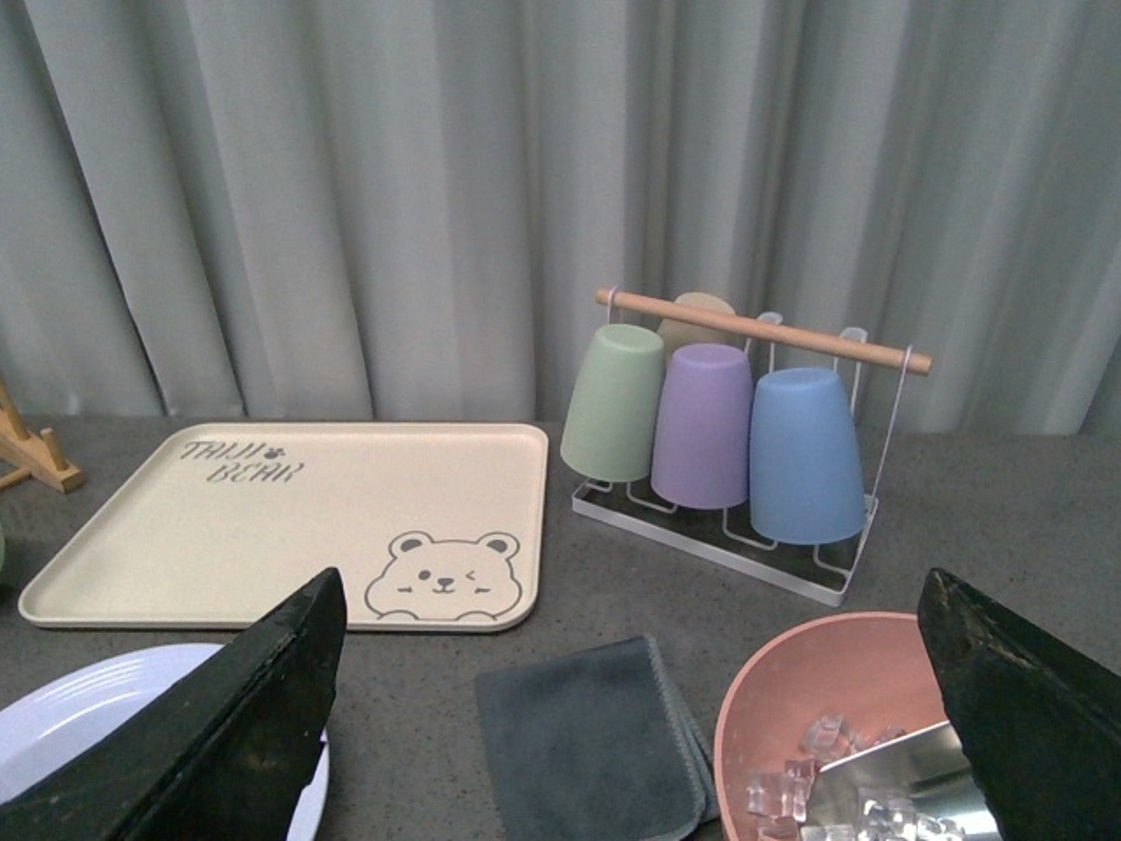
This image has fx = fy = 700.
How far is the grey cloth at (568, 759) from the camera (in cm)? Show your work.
Actual span ≈ 12.0 cm
Edge pixels: (491, 778), (697, 729)
Span in the image = √((697 - 491)² + (778 - 729)²) = 212 px
Depth = focal length × actual span / span in the image = 700 × 12.0 / 212 = 39.6 cm
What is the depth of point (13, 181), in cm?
61.6
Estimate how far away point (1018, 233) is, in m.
0.627
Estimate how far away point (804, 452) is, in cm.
45.3
